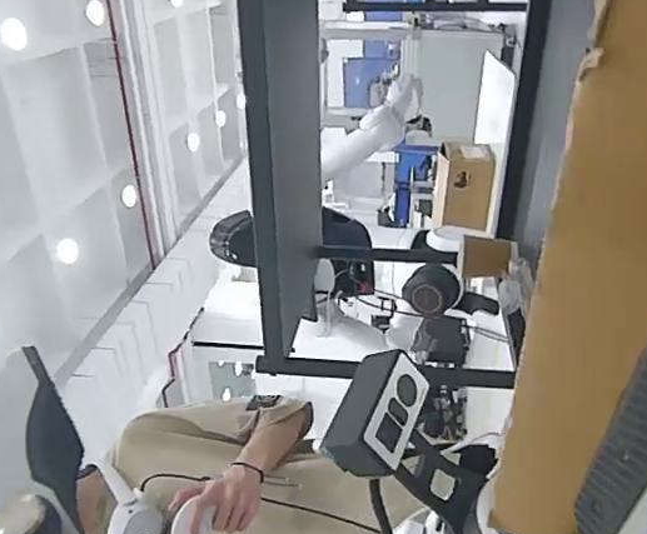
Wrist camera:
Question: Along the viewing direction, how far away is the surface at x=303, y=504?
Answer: roughly 83.5 centimetres

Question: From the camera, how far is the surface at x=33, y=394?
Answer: roughly 10.5 centimetres

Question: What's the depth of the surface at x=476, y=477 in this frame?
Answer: roughly 33.5 centimetres

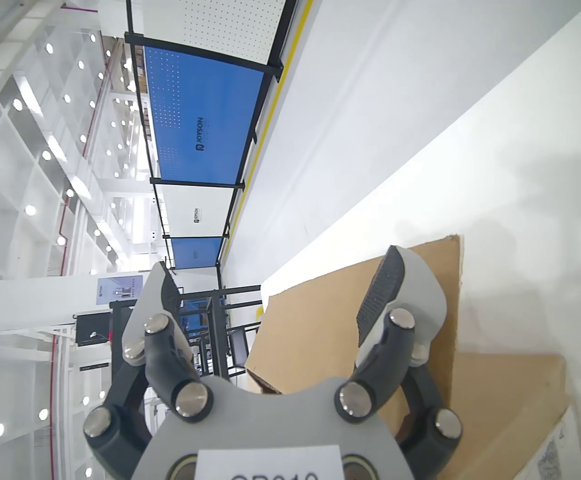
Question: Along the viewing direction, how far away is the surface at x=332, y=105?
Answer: roughly 131.3 centimetres

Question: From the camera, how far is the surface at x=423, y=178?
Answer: roughly 22.7 centimetres

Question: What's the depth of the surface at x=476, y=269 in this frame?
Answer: roughly 18.6 centimetres

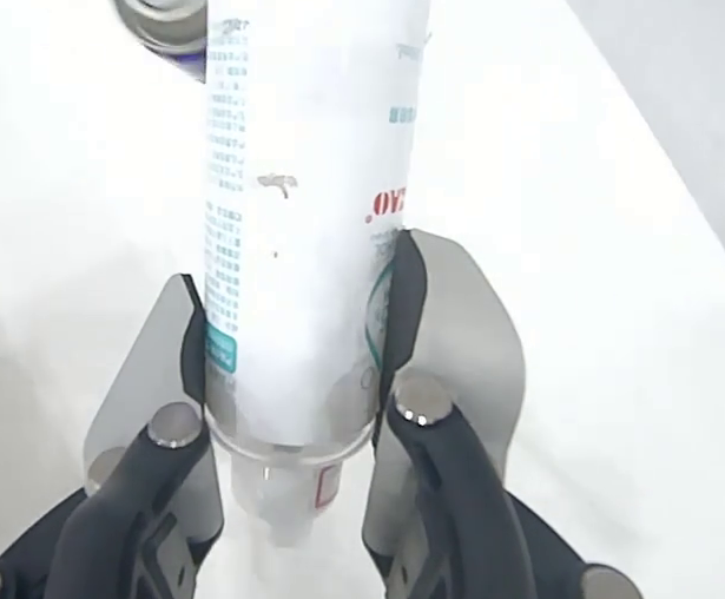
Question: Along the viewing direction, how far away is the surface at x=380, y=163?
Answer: roughly 9.4 centimetres

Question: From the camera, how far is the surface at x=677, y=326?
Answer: roughly 23.4 centimetres

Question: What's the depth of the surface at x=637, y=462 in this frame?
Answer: roughly 24.4 centimetres

